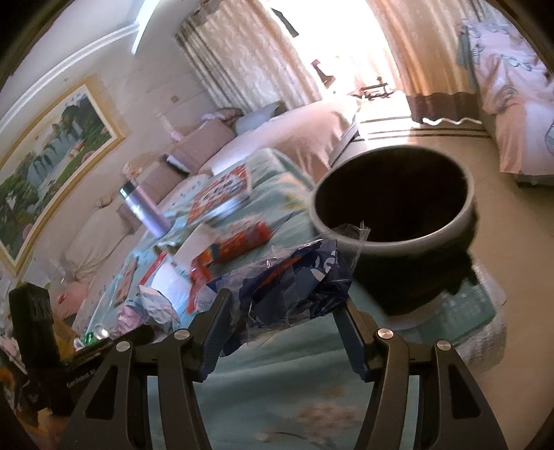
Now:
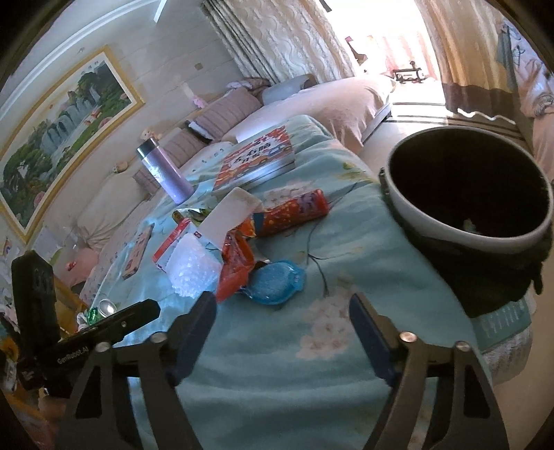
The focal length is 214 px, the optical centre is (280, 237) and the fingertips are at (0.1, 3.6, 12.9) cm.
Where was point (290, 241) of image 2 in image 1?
[242, 264]
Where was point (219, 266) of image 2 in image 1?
[189, 287]
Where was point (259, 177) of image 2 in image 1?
[222, 213]
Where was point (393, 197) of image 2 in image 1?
[313, 223]
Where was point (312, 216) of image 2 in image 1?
[256, 243]
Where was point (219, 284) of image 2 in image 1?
[189, 301]
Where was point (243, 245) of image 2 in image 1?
[205, 270]
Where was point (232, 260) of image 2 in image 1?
[197, 282]
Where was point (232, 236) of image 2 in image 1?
[195, 263]
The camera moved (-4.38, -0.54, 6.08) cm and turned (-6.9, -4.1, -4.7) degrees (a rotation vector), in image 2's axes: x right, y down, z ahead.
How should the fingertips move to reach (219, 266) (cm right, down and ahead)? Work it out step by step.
Same point in image 1: (189, 287)
Lens distortion: too large to triangulate
Estimated depth: about 21.9 cm
Right of the camera: about -6.6 cm
Down from the camera: about 3.0 cm
Offset = (right, down, depth) - fingertips = (-6.6, 3.0, 21.9) - (0.1, 3.6, 12.9) = (-6.7, -0.6, 9.0) cm
Is that point where the fingertips would close? no
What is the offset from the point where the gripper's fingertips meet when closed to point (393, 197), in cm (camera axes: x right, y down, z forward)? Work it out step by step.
Same point in image 1: (313, 223)
Lens distortion: too large to triangulate
Estimated depth: about 17.2 cm
Right of the camera: about 10.2 cm
Down from the camera: about -3.7 cm
Offset = (right, down, depth) - fingertips = (10.2, -3.7, 17.2) - (0.1, 3.6, 12.9) = (10.1, -7.3, 4.3) cm
Is that point where the fingertips would close? no
